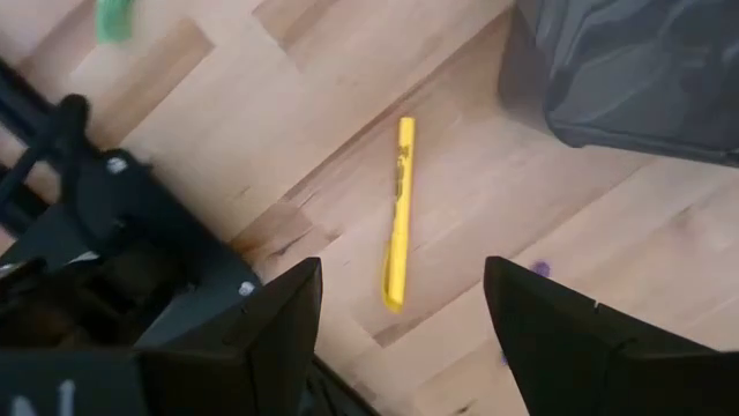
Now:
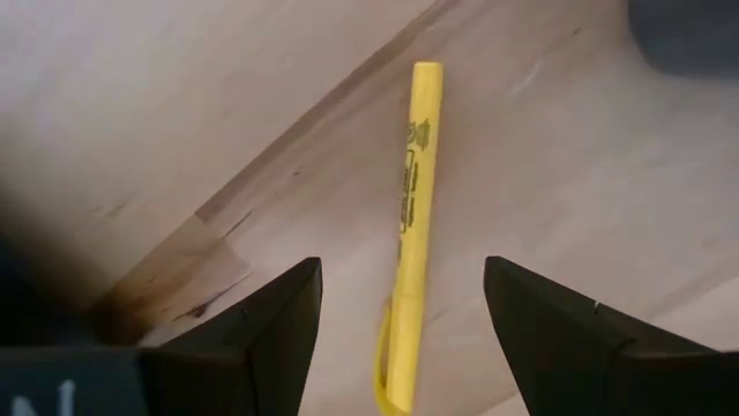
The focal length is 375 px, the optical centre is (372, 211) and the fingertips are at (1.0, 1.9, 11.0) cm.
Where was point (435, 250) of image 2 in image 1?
[413, 210]
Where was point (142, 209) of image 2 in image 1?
[256, 192]
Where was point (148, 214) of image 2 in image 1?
[258, 196]
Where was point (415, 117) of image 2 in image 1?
[401, 143]
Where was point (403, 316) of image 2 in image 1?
[398, 246]
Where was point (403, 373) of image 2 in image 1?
[398, 280]
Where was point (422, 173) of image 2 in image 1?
[406, 170]
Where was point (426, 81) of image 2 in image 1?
[407, 126]
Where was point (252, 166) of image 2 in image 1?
[318, 168]
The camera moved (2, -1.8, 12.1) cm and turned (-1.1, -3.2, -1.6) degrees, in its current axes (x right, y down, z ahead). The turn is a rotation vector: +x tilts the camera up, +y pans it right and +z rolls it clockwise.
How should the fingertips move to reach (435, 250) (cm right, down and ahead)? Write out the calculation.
Match in image 1: (413, 210)
Lens distortion: small
Without the rotation = (413, 210) rotated by (1.1, 3.2, 1.6) degrees = (434, 204)
Shift in y = 204 - 250 = -46 px
Pixels from centre = 204 - 211 = -7 px
Depth = (focal length × move down - pixels from centre × move ahead) / shift = (375 × (-1.8) - (-7) × 12.1) / (-46) = (-675 - (-84.7)) / (-46) = -590.3 / (-46) = 12.8 cm
Right of the camera = (x - centre x) × depth / focal length = (435 - 372) × 12.8 / 375 = 2.2 cm
Down from the camera = (y - centre y) × depth / focal length = (250 - 211) × 12.8 / 375 = 1.3 cm
Offset = (right, down, depth) - fingertips = (2.2, 1.3, 12.8) - (1.0, 1.9, 11.0) = (1.2, -0.6, 1.8) cm
If I closed now, would that point be between the fingertips? no
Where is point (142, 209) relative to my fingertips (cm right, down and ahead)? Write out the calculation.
Match in image 1: (256, 192)
Lens distortion: small
Without the rotation = (256, 192) rotated by (1.1, 3.2, 1.6) degrees = (279, 182)
Shift in x = 279 - 142 = 137 px
Pixels from centre = 279 - 372 = -93 px
Depth = (focal length × move right - pixels from centre × move ahead) / shift = (375 × 2 - (-93) × 12.1) / 137 = (750 - (-1125.3)) / 137 = 1875.3 / 137 = 13.7 cm
Right of the camera = (x - centre x) × depth / focal length = (142 - 372) × 13.7 / 375 = -8.4 cm
Down from the camera = (y - centre y) × depth / focal length = (209 - 211) × 13.7 / 375 = -0.1 cm
Offset = (right, down, depth) - fingertips = (-8.4, -0.1, 13.7) - (1.0, 1.9, 11.0) = (-9.4, -2.0, 2.7) cm
If I closed now, would that point be between the fingertips? no
